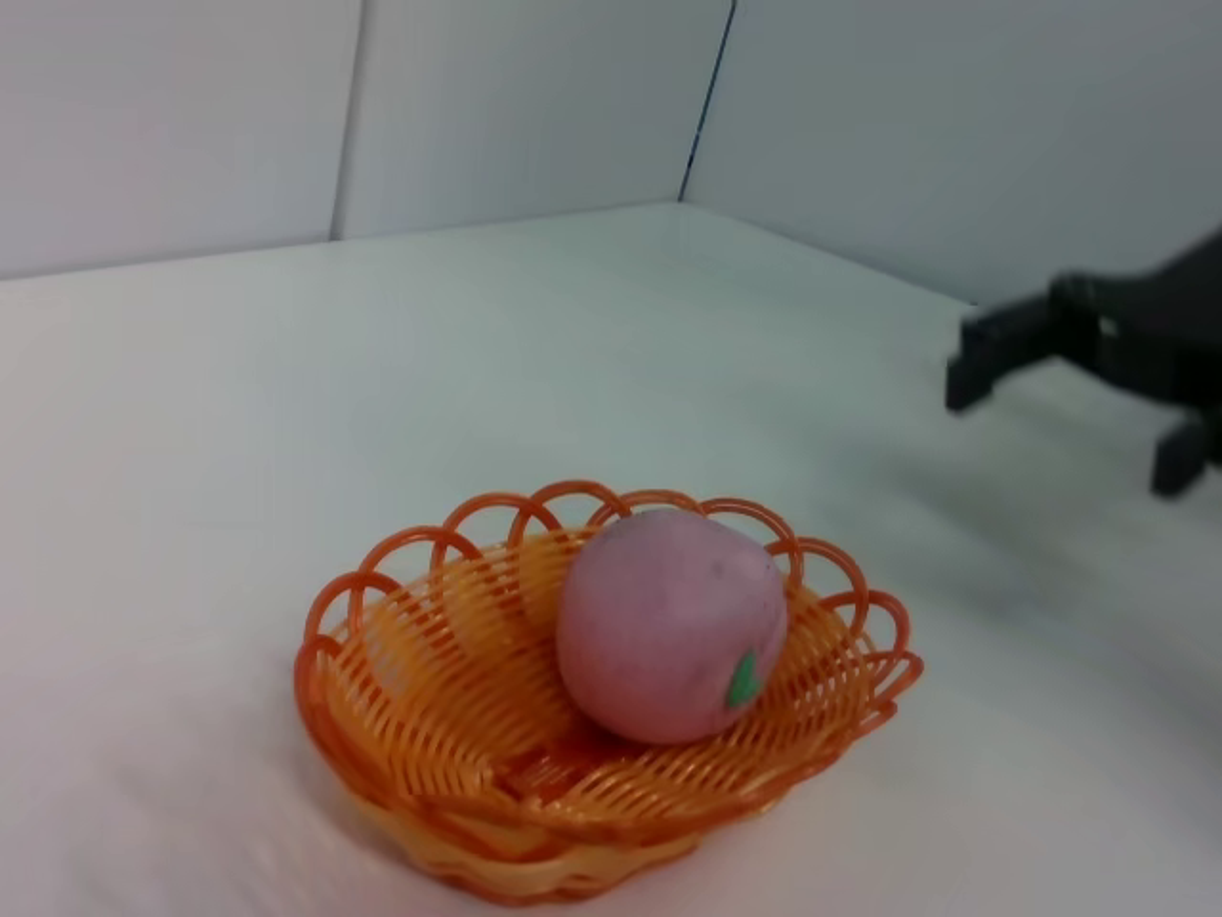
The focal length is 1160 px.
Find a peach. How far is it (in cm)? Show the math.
Pixel: (669, 623)
Endpoints: (618, 735), (715, 523)
Span in pixels = √((715 − 618)² + (735 − 523)²) = 233 px
Real span ≈ 5.9 cm
Distance = focal length × real span / span in pixels = 1160 × 5.9 / 233 = 29.4 cm
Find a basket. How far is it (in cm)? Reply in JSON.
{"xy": [421, 763], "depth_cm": 27.3}
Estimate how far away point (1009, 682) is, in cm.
37.7
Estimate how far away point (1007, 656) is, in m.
0.39
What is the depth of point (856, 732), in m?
0.27
